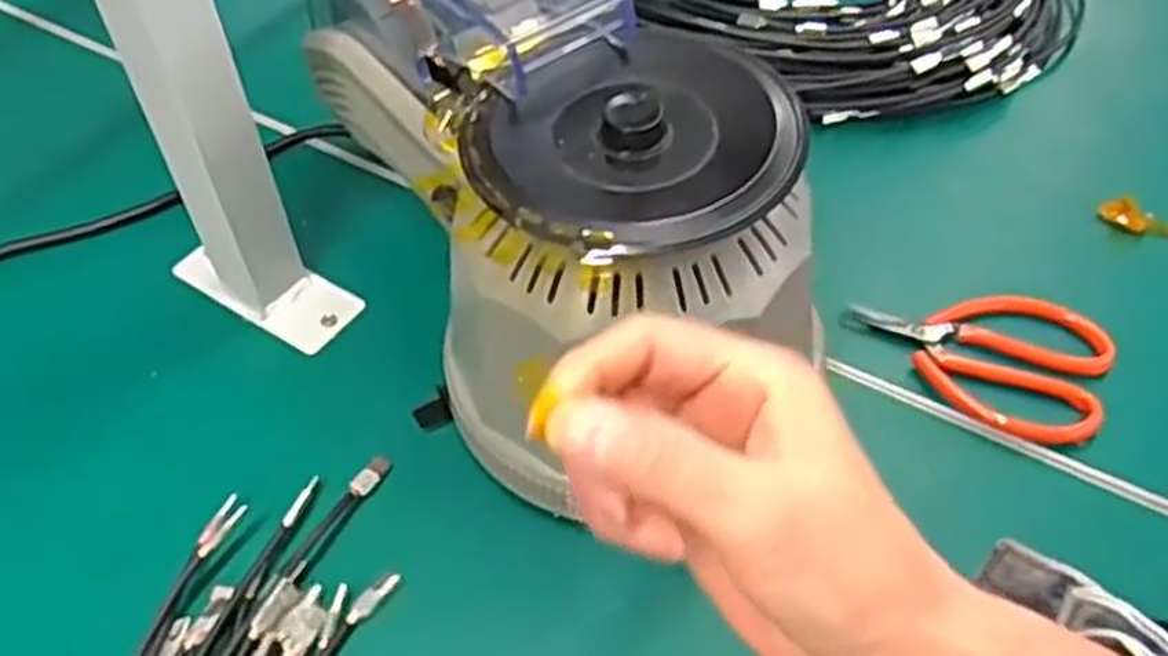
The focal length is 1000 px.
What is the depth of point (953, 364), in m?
0.45
